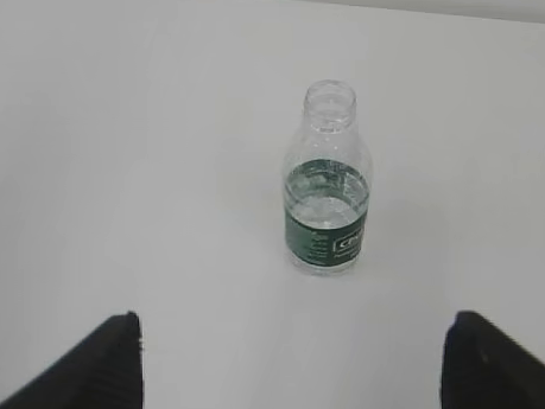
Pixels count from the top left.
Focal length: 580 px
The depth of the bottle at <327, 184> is 0.365 m.
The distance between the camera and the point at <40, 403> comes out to 0.086 m.
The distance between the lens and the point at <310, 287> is 0.451 m.
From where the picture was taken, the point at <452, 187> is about 0.496 m away.
